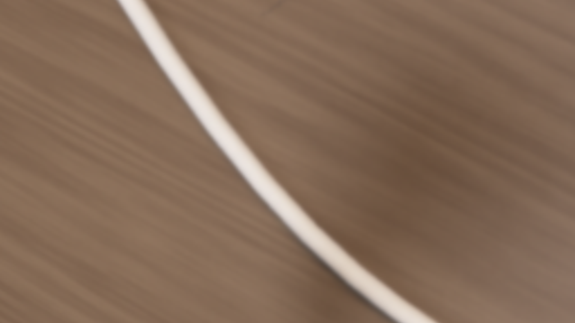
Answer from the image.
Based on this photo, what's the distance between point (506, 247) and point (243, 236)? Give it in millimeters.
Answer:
47 mm
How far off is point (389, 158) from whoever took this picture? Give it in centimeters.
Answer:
15.0 cm
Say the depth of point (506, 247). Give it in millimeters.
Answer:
146 mm
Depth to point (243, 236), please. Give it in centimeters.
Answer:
16.8 cm
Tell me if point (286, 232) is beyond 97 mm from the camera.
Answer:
yes
